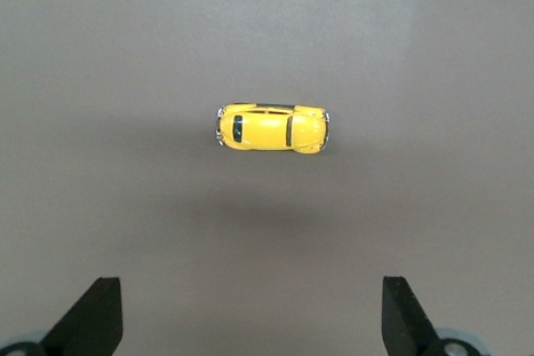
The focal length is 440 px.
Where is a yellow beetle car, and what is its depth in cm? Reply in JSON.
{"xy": [246, 125], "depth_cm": 41.8}
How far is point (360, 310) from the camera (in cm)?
47.6
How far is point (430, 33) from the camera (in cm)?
43.7
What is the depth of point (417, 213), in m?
0.462
